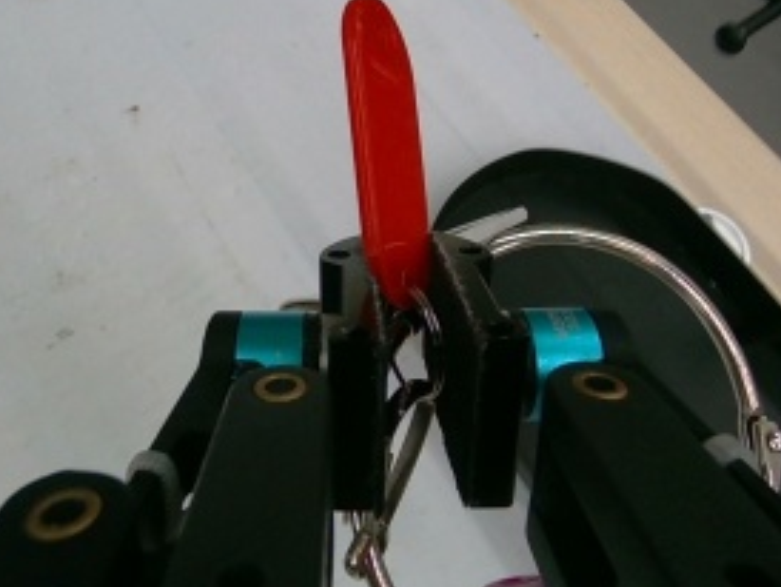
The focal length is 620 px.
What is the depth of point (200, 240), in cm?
35.9
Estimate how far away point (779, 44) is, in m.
1.195
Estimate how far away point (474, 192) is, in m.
0.359
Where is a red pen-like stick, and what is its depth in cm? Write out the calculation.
Location: (389, 198)
Edges: (353, 155), (419, 148)
Size in the image = √((419 - 353)² + (155 - 148)²) = 66 px
True size ≈ 1.3 cm
Distance from the camera = focal length × true size / size in the image = 620 × 1.3 / 66 = 12.2 cm
